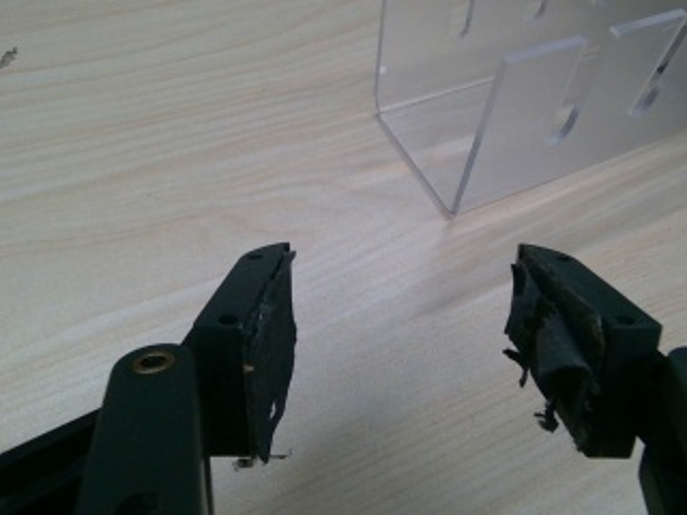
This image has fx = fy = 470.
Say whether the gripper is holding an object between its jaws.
No, it's empty.
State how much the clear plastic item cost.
Can't tell from the photo.
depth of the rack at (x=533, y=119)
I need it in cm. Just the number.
14.7
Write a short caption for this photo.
Open black gripper near a clear slotted holder
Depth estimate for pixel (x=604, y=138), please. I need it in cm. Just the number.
18.0
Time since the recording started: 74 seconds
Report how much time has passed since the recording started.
74 seconds have passed since the recording started.
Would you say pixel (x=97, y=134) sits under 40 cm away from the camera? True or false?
true
